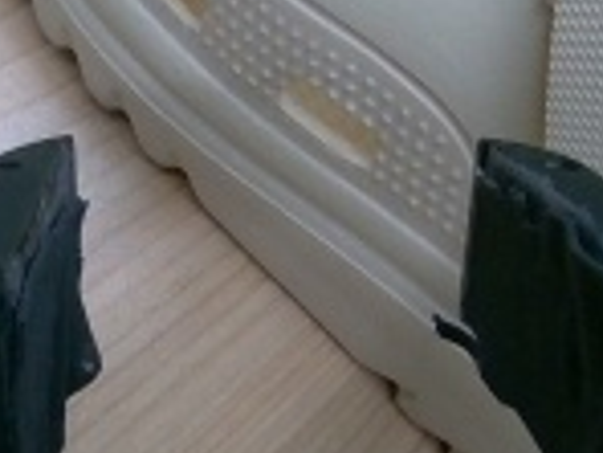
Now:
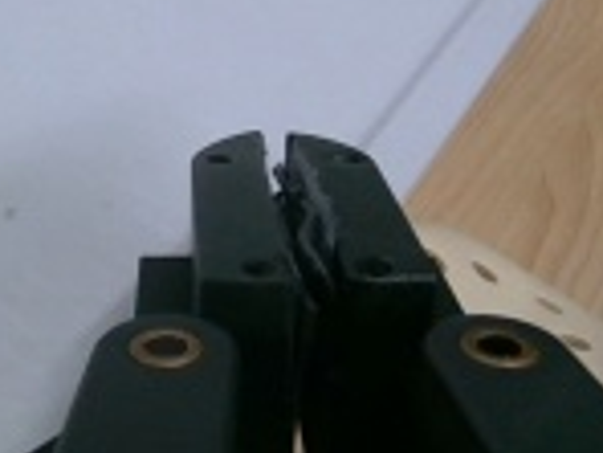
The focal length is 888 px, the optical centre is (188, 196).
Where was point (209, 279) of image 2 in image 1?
on the gripper
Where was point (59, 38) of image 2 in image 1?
out of view
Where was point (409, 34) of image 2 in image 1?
out of view
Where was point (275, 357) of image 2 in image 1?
on the gripper
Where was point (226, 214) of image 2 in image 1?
on the gripper
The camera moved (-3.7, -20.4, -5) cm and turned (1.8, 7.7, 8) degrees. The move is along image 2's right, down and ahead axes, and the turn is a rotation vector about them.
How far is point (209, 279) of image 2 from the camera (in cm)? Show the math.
Match in image 1: it moves with the camera, so can't triangulate
Depth by eye ≈ 7.7 cm
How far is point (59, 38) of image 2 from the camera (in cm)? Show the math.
Match in image 1: out of view, so can't triangulate
Depth by eye ≈ 12.6 cm
